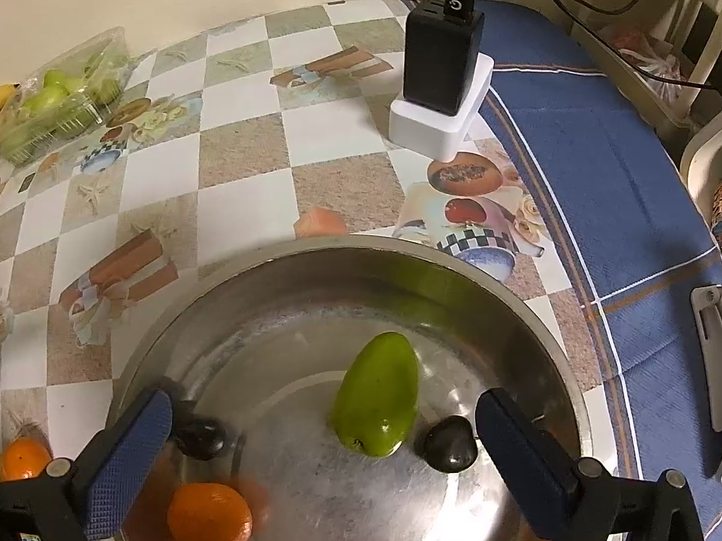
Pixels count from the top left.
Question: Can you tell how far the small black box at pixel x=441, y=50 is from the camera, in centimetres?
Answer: ~15.9 cm

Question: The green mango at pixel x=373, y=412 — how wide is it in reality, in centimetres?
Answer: ~3.4 cm

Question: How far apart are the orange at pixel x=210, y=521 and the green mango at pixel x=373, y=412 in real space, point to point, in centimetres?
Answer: ~8.9 cm

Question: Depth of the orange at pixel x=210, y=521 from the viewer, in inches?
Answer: ~5.1 in

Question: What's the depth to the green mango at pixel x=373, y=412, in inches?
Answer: ~5.5 in

